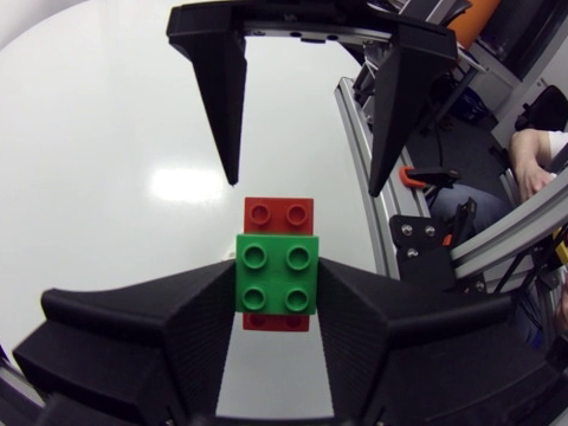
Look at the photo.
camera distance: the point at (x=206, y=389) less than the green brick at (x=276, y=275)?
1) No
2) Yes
2) Yes
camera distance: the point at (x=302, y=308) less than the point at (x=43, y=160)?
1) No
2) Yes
2) Yes
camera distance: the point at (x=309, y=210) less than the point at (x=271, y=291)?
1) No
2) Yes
1) No
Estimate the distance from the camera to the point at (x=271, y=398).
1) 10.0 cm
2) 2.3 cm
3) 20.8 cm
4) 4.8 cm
3) 20.8 cm
